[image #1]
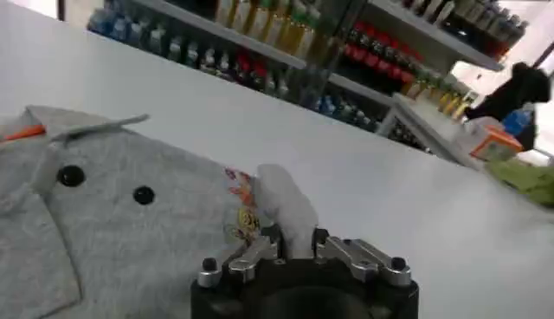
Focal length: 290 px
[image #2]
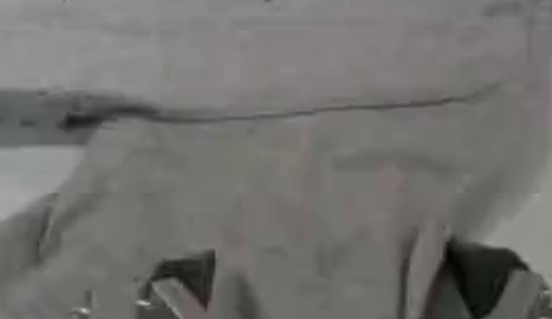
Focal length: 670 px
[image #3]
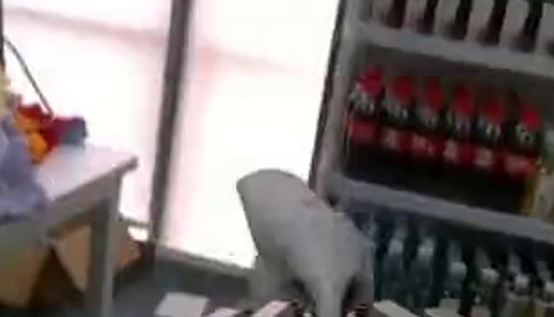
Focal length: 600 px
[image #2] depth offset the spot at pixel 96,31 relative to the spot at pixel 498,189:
14.0 cm.
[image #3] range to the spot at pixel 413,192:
137.7 cm.
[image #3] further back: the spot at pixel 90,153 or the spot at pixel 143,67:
The spot at pixel 143,67.
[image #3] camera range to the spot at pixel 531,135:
132.1 cm.
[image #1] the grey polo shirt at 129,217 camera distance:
20.8 cm.
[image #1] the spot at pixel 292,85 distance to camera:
135.8 cm.
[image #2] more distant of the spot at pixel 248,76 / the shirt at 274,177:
The spot at pixel 248,76.
